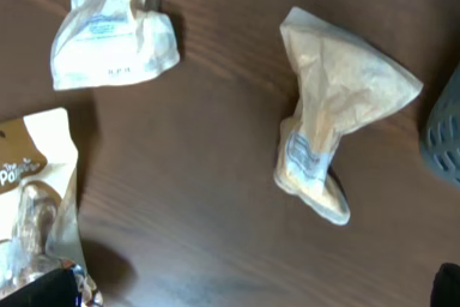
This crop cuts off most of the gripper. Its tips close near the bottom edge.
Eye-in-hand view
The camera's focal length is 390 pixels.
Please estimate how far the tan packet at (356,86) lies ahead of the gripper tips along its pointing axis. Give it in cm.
29.6 cm.
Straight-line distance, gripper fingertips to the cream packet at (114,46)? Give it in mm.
319 mm.
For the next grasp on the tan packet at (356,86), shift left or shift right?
Right.
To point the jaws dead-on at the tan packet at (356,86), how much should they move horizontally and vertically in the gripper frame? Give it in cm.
12.2 cm to the right, 3.5 cm down.
